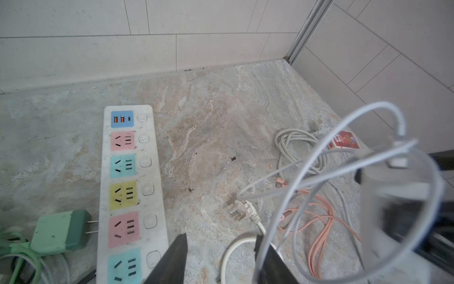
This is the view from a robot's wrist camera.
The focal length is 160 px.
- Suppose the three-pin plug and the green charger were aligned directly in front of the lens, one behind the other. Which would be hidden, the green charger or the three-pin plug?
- the three-pin plug
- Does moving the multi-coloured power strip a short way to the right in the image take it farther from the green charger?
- yes
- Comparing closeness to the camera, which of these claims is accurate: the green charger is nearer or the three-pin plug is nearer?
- the green charger is nearer
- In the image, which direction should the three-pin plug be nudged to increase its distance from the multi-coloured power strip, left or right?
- right
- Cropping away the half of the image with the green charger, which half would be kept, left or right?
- right
